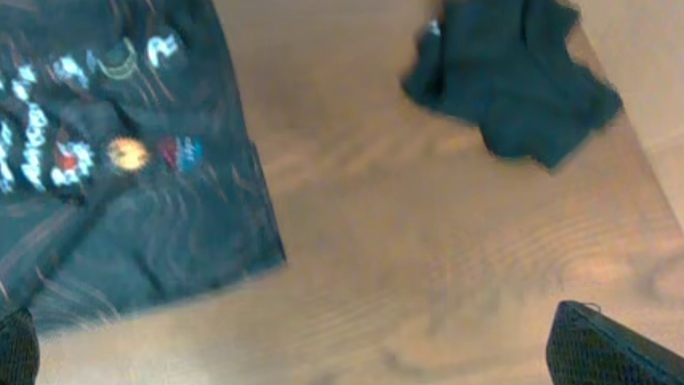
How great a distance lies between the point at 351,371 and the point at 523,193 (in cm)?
27.8

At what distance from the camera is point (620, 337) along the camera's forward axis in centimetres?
8.4

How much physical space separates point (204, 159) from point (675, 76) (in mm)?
532

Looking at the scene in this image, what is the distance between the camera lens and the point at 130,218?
1.593ft

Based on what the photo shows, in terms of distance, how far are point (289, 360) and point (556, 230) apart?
332 millimetres

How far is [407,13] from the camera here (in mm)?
636

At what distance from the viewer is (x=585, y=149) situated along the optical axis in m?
0.653

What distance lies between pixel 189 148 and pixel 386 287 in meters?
0.245

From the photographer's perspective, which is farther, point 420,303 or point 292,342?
point 420,303

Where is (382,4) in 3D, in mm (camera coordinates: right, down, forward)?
(48, -230, 629)

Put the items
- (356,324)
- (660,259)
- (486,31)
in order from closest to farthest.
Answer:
(356,324) → (486,31) → (660,259)

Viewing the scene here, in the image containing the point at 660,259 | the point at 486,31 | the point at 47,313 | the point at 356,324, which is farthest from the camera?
the point at 660,259

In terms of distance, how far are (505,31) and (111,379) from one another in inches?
20.88

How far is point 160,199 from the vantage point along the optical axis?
1.633 feet

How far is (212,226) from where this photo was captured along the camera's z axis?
0.505m

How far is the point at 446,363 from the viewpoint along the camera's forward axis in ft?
1.767

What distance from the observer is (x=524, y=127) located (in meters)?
0.576

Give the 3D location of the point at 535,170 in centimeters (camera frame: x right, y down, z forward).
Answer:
(22.2, -2.6, 62.5)

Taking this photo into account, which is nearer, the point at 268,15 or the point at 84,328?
the point at 84,328

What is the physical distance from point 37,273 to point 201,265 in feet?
0.483

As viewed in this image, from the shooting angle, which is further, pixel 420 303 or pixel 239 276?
pixel 420 303

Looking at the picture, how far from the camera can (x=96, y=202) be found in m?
0.480

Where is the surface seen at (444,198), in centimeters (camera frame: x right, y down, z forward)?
(11.0, 0.5, 58.5)
